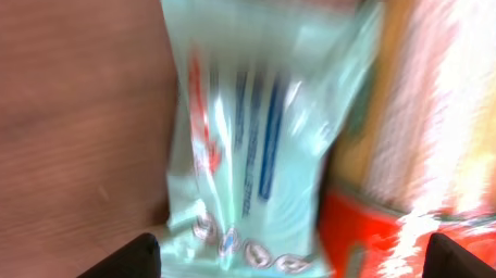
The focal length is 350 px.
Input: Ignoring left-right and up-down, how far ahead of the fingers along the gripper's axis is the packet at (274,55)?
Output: 4.7 cm.
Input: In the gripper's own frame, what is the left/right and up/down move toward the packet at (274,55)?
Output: Left by 0.3 cm / up by 4.2 cm.
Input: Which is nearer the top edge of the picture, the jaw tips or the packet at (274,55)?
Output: The packet at (274,55).
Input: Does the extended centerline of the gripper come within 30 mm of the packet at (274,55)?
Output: No.
